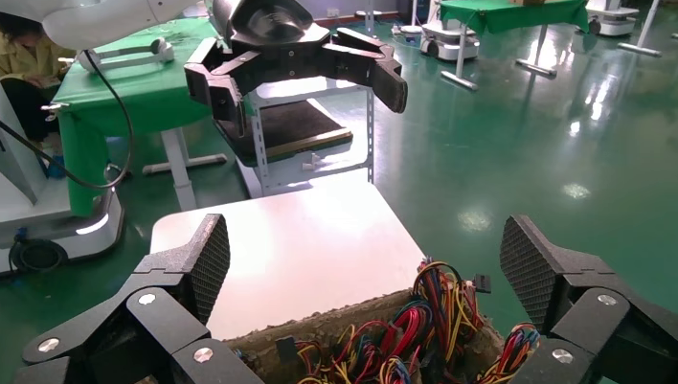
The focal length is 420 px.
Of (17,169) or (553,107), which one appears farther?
(553,107)

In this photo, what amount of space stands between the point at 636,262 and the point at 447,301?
5.179 feet

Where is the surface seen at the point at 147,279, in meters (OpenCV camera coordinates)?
(-0.049, 0.022, 0.106)

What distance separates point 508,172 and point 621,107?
1.28m

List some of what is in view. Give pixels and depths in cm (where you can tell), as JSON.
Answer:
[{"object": "person", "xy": [14, 62], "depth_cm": 179.2}, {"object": "wires", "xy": [426, 331]}]

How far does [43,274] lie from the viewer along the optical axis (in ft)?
6.27

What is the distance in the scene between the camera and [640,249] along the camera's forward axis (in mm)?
1656

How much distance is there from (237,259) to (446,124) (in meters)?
2.09

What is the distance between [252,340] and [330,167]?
1.49 m

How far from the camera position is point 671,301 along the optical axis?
144.1 cm

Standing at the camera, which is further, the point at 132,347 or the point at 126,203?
the point at 126,203

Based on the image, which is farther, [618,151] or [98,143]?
[618,151]

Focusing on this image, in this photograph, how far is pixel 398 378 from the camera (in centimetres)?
33.7

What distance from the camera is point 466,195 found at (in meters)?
2.01

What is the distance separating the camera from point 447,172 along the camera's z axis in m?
2.19

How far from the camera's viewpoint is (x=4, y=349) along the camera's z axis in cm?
158.0

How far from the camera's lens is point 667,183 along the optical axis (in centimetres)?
204.3

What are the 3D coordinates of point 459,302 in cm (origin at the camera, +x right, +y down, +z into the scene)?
(12.0, 11.0, 41.6)
